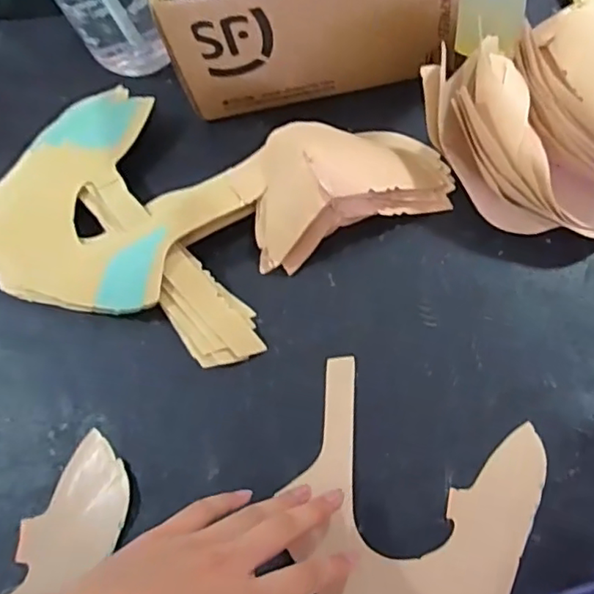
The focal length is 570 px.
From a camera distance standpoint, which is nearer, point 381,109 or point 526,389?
point 526,389

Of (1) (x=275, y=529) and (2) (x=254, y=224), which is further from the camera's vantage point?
(2) (x=254, y=224)

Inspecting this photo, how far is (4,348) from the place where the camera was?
17.72 inches

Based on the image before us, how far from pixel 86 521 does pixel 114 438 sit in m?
0.06

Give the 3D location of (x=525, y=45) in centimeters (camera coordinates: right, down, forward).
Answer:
(15.8, -16.9, 39.6)

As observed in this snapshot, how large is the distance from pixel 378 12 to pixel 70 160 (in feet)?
0.81

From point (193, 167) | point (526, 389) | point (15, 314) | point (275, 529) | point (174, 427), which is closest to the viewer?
point (275, 529)

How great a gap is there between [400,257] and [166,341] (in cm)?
17.5

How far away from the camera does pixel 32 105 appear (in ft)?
1.73

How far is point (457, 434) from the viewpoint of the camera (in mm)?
356

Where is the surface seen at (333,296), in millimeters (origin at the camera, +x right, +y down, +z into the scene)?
(29, 2, 415)

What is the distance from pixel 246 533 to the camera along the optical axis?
294 mm

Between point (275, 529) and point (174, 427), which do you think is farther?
point (174, 427)

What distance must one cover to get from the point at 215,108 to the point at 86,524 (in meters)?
0.31

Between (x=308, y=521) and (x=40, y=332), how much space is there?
248mm

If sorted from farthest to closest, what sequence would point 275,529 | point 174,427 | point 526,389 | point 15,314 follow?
point 15,314 → point 174,427 → point 526,389 → point 275,529

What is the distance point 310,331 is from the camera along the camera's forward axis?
0.41 m

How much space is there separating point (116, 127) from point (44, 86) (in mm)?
91

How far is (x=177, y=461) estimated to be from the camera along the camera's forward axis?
38.9 centimetres

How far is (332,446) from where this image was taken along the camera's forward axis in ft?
1.21

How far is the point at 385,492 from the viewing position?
0.35m

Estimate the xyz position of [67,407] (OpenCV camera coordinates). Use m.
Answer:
(-0.152, 0.079, 0.421)

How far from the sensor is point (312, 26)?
0.43 meters
